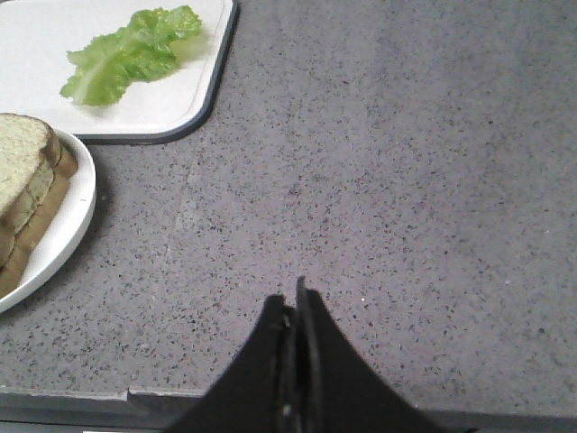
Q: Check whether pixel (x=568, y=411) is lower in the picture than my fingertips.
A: Yes.
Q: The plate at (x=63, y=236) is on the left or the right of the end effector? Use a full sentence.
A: With the gripper as reference, the plate at (x=63, y=236) sits to the left.
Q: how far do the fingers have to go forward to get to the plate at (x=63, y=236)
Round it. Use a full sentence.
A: The plate at (x=63, y=236) lies ahead of the gripper tips, along the gripper axis, by 19 centimeters.
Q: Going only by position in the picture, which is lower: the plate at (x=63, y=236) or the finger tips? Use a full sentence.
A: In the picture, the finger tips appear lower than the plate at (x=63, y=236).
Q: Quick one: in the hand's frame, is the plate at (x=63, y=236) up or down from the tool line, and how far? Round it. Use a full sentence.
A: The TCP, moving up or down in the gripper frame to center on the plate at (x=63, y=236), needs to go 6 centimeters down.
